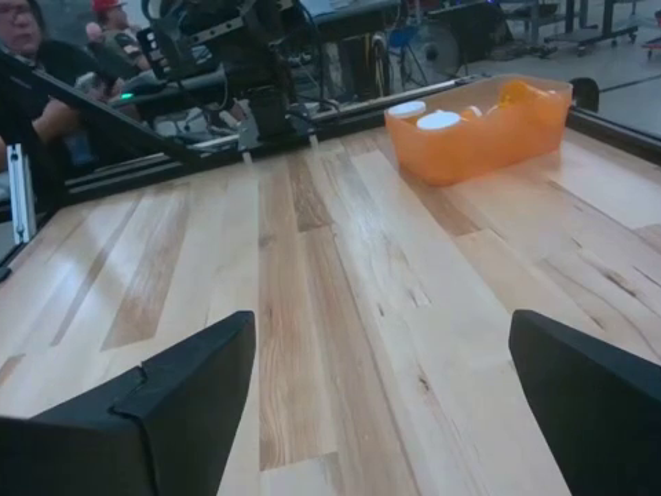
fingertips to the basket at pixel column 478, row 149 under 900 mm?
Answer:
Yep
